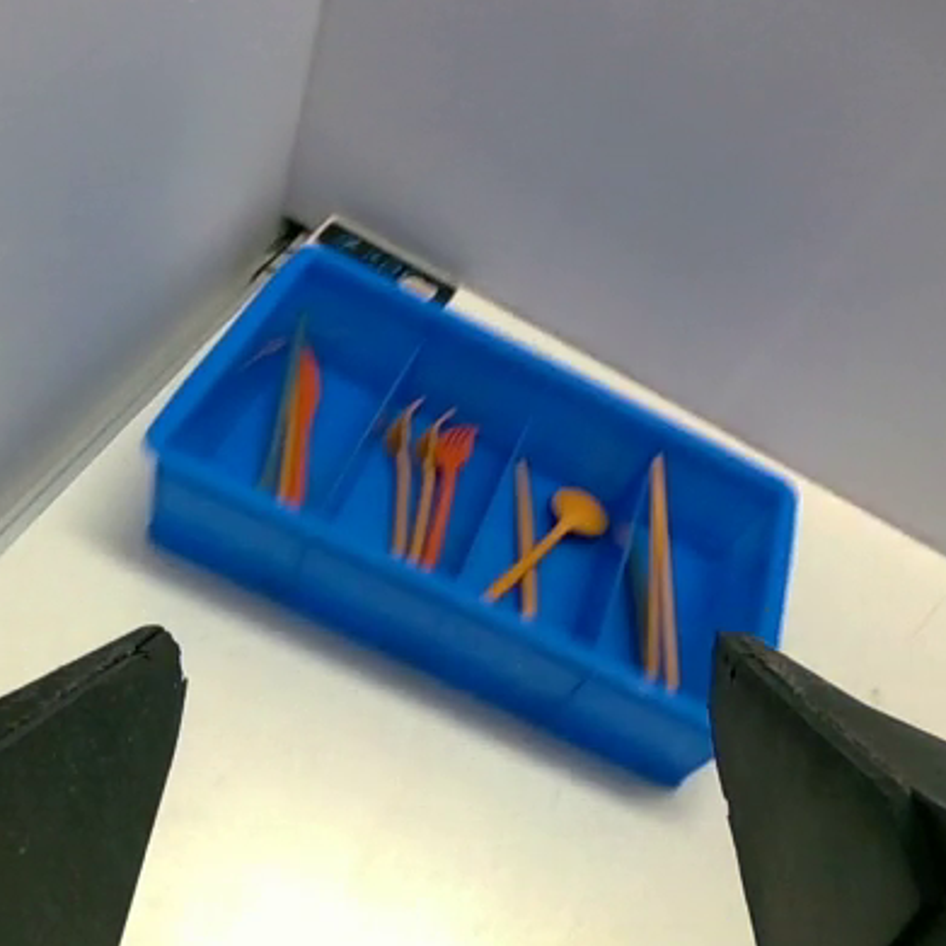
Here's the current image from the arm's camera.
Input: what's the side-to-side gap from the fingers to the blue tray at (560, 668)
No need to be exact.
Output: right: 5 cm
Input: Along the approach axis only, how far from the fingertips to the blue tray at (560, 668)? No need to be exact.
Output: ~17 cm
